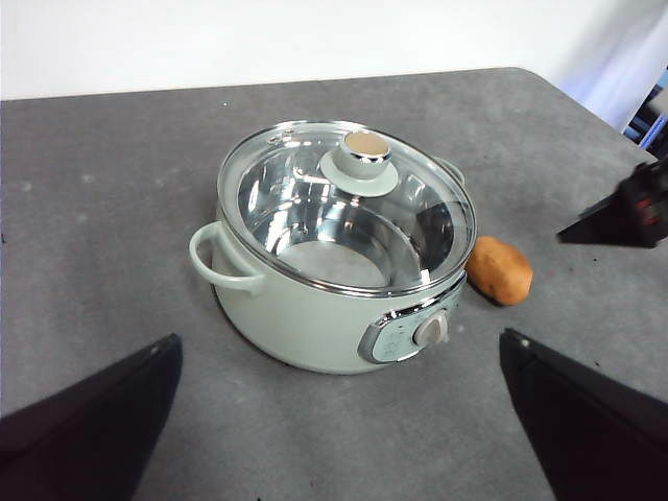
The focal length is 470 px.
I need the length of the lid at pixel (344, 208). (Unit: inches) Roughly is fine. 9 inches
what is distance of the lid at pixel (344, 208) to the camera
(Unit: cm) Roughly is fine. 54 centimetres
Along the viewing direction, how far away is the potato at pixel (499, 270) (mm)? 544 millimetres
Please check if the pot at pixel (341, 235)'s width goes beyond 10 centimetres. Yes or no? yes
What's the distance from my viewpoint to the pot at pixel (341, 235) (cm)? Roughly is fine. 57 centimetres
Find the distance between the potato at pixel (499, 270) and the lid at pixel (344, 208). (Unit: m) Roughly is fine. 0.19 metres
